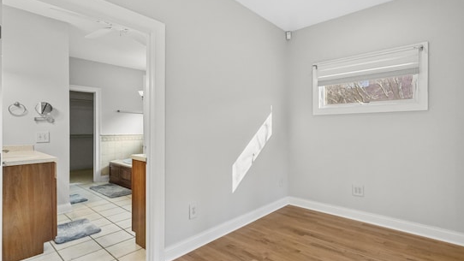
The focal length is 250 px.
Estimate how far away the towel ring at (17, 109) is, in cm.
318.4
